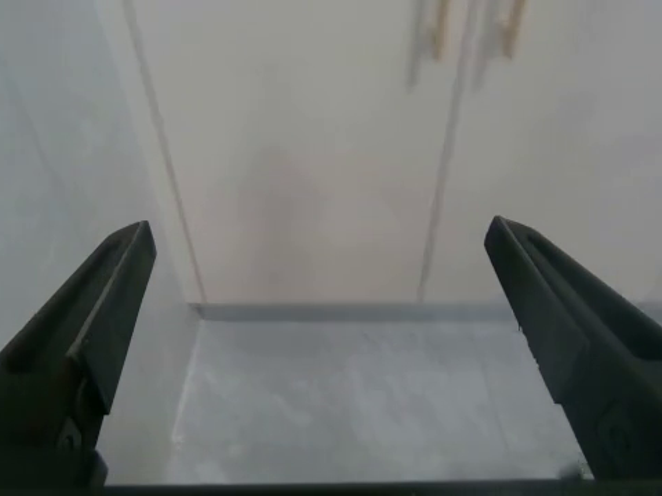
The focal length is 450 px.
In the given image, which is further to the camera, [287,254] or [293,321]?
[293,321]

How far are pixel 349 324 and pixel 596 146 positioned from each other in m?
0.546

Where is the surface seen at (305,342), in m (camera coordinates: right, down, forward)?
(-0.055, 0.196, 0.932)

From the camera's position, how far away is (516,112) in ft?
2.026

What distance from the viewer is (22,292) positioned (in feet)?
1.398

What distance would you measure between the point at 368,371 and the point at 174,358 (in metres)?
0.372

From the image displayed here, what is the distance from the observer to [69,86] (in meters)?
0.496

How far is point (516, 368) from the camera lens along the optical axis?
2.942 ft

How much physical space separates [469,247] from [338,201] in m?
0.240

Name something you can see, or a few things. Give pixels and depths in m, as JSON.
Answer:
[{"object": "cupboard doors", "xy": [306, 139], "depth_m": 0.632}]

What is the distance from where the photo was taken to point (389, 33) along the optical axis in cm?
54.6

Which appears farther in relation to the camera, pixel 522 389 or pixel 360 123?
pixel 522 389

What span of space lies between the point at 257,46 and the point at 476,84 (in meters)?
0.282

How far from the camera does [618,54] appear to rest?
0.575 metres

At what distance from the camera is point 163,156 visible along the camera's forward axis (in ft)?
2.118

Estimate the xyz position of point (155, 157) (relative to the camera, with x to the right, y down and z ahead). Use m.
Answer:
(-0.263, -0.135, 0.648)

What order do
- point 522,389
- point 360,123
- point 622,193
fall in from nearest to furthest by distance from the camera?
point 360,123, point 622,193, point 522,389

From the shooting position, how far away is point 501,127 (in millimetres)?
631
